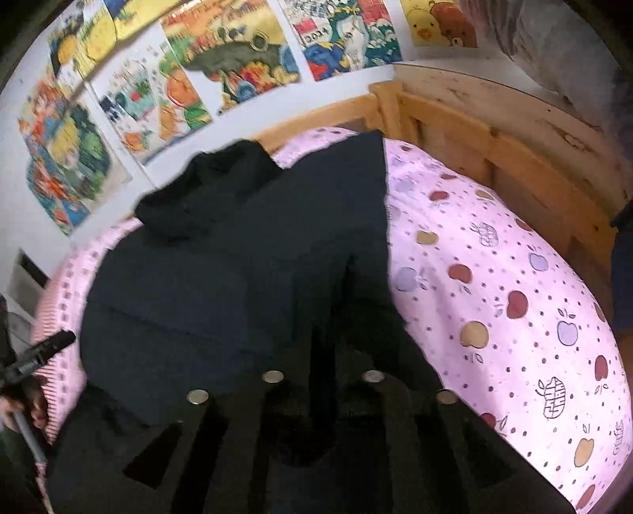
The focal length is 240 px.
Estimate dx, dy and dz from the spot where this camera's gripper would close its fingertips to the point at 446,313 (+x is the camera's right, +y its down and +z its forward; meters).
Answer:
(0.076, -0.009, 0.004)

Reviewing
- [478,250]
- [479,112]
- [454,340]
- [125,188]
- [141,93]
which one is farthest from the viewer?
[125,188]

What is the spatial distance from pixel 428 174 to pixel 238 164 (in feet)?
0.725

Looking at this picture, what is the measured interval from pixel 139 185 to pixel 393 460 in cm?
81.1

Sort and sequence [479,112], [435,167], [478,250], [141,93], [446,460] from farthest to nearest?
[141,93], [479,112], [435,167], [478,250], [446,460]

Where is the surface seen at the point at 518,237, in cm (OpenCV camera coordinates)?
(14.1, -2.1, 13.0)

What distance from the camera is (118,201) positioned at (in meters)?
0.568

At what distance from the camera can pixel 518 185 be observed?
0.254 metres

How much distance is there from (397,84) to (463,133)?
0.789ft

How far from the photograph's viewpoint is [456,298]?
0.440ft

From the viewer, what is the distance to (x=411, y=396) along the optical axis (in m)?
0.068

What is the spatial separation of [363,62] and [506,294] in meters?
0.638

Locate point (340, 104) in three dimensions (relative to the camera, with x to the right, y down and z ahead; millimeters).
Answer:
(52, -386, 487)

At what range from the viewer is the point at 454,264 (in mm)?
148

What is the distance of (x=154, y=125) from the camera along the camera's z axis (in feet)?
1.500

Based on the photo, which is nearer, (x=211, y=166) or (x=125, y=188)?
(x=211, y=166)

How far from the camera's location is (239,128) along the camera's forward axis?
53.5cm

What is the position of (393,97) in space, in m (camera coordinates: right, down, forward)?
(0.178, -0.405, 0.461)

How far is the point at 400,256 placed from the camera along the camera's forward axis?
174 mm

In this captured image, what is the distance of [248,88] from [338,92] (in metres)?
0.229

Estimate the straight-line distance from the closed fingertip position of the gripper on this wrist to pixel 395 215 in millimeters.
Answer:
128

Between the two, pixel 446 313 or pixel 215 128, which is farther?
pixel 215 128

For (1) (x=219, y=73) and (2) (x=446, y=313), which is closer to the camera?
(2) (x=446, y=313)

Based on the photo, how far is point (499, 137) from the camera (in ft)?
0.799

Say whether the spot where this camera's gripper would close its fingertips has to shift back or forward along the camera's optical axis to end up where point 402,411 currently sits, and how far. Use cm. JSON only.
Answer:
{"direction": "back", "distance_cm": 7.0}

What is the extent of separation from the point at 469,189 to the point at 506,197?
210 millimetres

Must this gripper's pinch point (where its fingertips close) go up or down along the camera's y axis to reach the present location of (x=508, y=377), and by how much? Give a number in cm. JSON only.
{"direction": "down", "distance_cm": 2.1}
